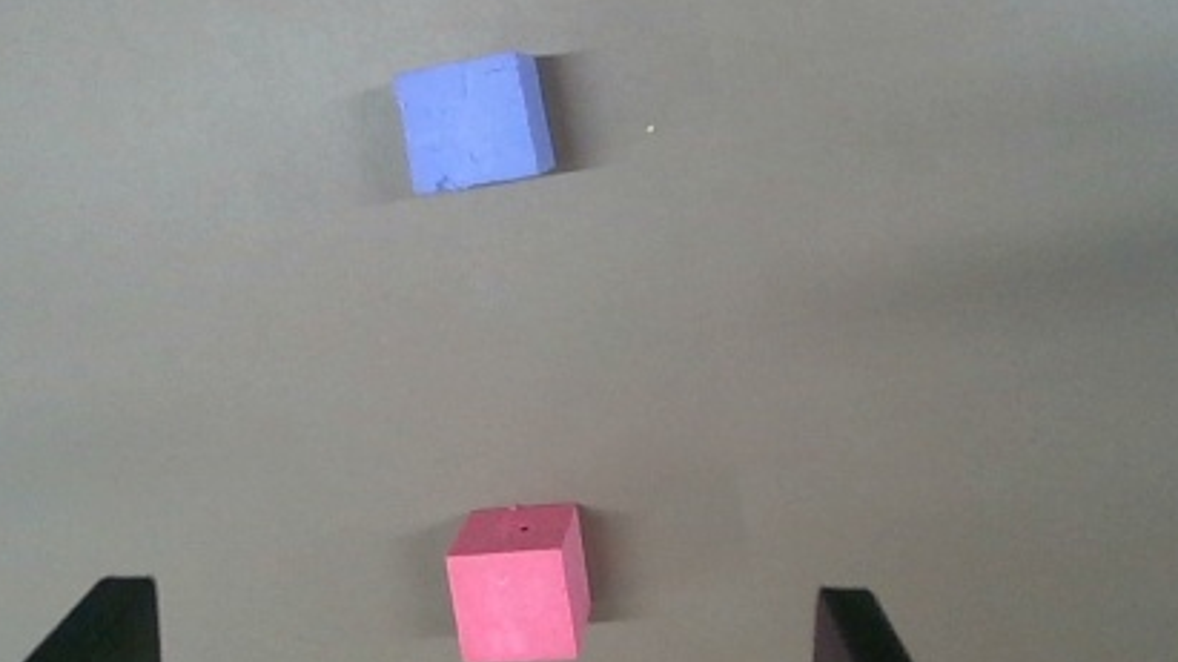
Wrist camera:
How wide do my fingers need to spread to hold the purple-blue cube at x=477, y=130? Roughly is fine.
7 cm
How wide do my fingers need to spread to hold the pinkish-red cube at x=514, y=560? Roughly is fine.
7 cm
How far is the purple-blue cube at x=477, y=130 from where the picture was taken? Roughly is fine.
53 cm
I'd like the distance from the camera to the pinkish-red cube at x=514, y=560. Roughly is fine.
55 cm
